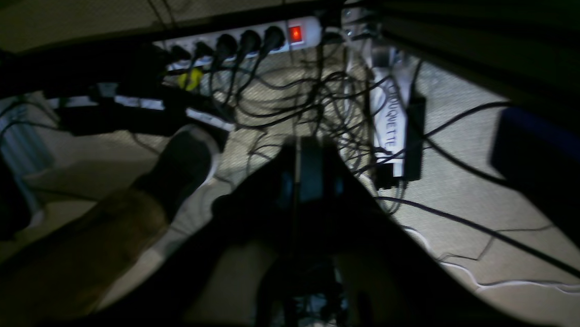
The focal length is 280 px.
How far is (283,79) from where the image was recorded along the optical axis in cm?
50.9

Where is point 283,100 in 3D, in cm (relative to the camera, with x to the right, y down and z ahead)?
(-1.1, -11.6, 52.8)

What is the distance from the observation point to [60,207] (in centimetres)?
59.8

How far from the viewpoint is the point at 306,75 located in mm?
503

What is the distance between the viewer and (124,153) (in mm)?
545

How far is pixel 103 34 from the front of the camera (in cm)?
47.5

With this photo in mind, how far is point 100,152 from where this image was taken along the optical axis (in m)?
0.546

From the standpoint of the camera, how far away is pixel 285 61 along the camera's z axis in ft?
1.624

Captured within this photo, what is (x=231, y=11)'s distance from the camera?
0.450 meters

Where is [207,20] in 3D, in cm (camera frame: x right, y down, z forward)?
(-13.0, -22.5, 46.0)

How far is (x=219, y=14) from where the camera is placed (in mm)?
454
